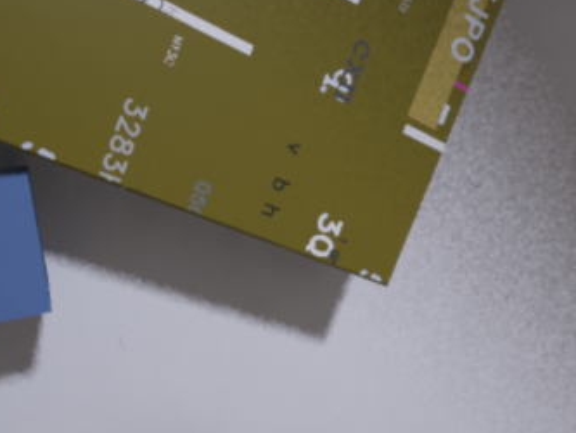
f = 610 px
Prompt: Let me know the depth of the box at <217, 70>. No need to be exact.
Response: 0.14 m

Prompt: Give me the depth of point <165, 146>. No need to be exact.
Response: 0.14 m

Prompt: From where this photo was taken, how far away is point <400, 387>? No need to be exact.
Response: 0.21 m

Prompt: Tell me the depth offset from point <18, 239> to point <443, 206>. No need to be exact.
Response: 0.08 m

Prompt: Is distance camera to point <213, 203> smaller than 0.1 m?
Response: No

